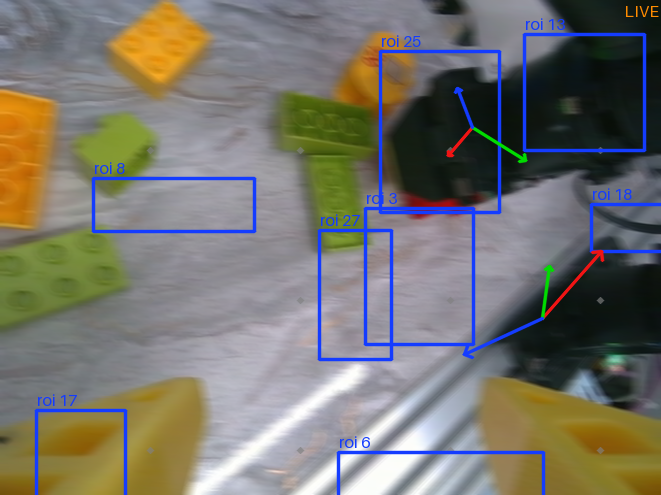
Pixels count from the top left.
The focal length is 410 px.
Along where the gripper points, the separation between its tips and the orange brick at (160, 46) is 7.2 in.
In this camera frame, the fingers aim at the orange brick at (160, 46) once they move up.
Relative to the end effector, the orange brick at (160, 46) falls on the left.
